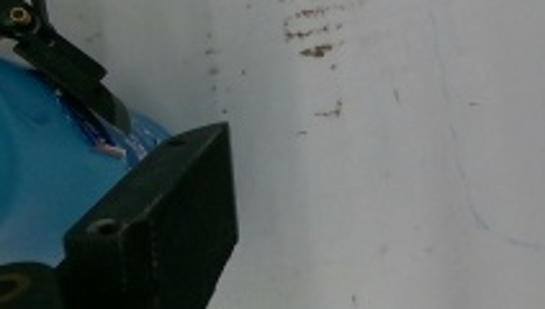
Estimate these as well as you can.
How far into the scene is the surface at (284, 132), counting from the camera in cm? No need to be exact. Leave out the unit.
29
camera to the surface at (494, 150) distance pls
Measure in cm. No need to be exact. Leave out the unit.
27
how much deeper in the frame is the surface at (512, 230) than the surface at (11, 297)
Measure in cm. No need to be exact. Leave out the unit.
19
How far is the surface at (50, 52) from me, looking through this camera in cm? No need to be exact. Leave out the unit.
19
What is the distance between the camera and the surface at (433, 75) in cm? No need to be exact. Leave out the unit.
28
